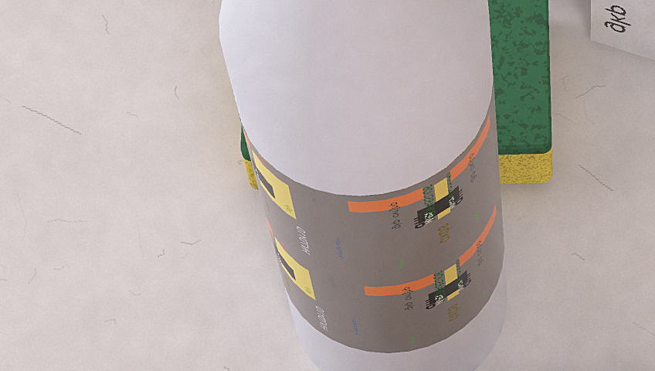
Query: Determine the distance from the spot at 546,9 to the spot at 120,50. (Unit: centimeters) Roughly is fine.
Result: About 16 cm, straight-line.
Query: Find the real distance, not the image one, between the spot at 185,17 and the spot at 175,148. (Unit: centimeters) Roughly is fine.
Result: approx 6 cm
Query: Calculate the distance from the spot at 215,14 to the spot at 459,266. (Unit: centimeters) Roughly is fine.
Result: ~20 cm
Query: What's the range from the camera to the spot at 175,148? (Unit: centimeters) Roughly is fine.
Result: I'd estimate 83 cm.
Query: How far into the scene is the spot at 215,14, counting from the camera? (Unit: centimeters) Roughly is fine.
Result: Approximately 85 cm.
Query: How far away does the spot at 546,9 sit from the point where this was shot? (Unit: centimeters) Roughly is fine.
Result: Roughly 81 cm from the viewpoint.
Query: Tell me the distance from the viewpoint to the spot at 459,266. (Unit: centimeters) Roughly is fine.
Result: 70 cm or so.
